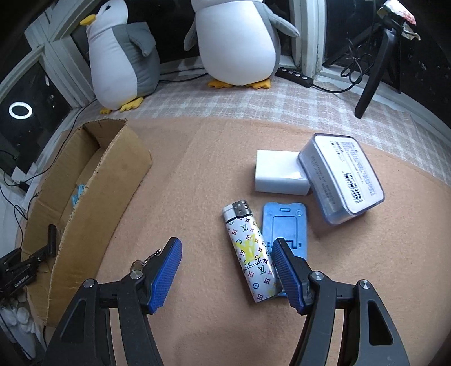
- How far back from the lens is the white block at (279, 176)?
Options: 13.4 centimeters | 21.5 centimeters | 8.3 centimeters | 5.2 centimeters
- 13.4 centimeters
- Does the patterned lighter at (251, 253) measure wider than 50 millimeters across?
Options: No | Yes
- No
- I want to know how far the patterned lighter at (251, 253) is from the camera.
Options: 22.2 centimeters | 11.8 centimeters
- 11.8 centimeters
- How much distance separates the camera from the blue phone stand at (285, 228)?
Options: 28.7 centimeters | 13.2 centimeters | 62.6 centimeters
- 13.2 centimeters
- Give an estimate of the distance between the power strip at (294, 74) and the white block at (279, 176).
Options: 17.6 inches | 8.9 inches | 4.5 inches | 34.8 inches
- 8.9 inches
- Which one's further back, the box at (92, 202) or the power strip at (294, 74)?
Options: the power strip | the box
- the power strip
